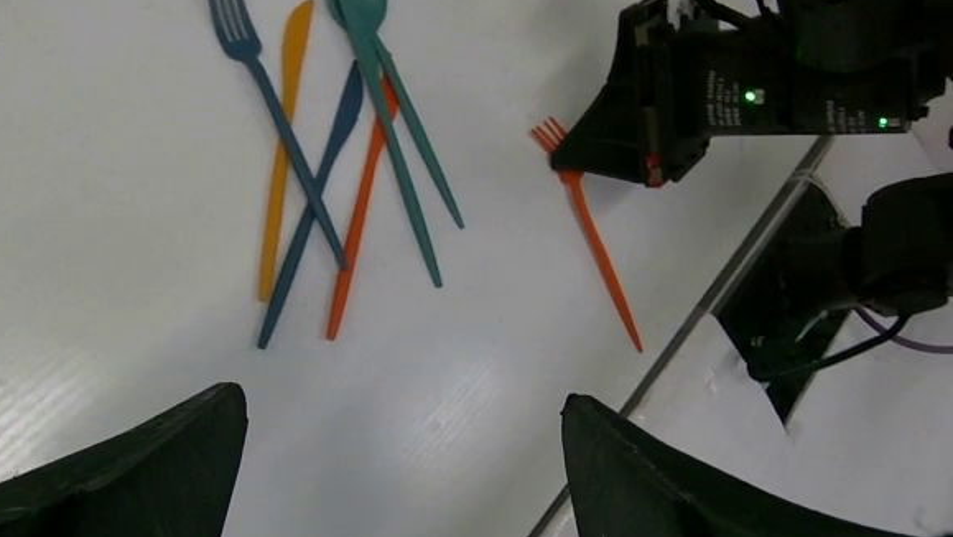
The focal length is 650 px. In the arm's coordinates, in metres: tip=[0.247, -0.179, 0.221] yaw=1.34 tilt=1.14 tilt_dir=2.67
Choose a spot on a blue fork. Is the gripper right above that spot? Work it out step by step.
Blue fork: at (231, 17)
Going straight down, the gripper lands at: (233, 430)
Offset right in the picture: about -0.018 m
Offset up in the picture: about 0.230 m
Picture right, in the arm's axes = (cos(yaw), sin(yaw)) = (cos(1.34), sin(1.34)) = (0.229, 0.973)
Picture up, in the arm's axes = (-sin(yaw), cos(yaw)) = (-0.973, 0.229)
Move = offset right * picture right + offset up * picture up = -0.018 * (0.229, 0.973) + 0.230 * (-0.973, 0.229) = (-0.228, 0.035) m
New position = tip + move = (0.247, -0.179) + (-0.228, 0.035) = (0.019, -0.144) m
Length of the move = sqrt((-0.228)^2 + 0.035^2) = 0.231 m
Lined up (within 0.02 m)? 0.231 >= 0.02, so no
